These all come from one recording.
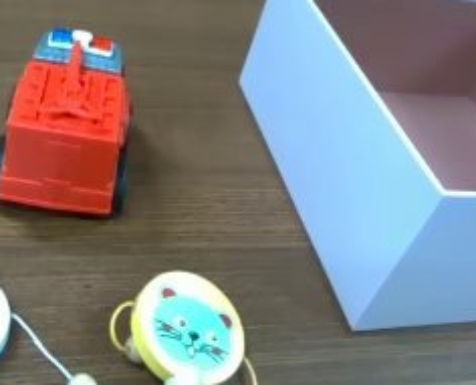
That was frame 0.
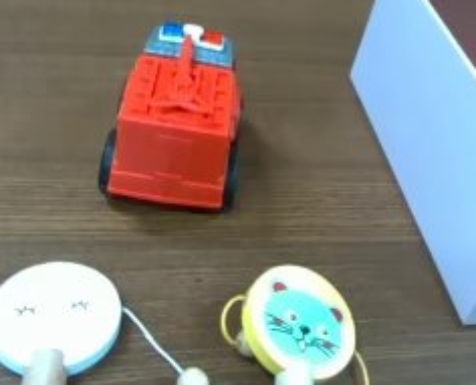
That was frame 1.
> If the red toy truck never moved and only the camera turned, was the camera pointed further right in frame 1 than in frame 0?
no
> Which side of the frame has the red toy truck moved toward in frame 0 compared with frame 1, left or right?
left
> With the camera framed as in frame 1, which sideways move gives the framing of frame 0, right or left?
right
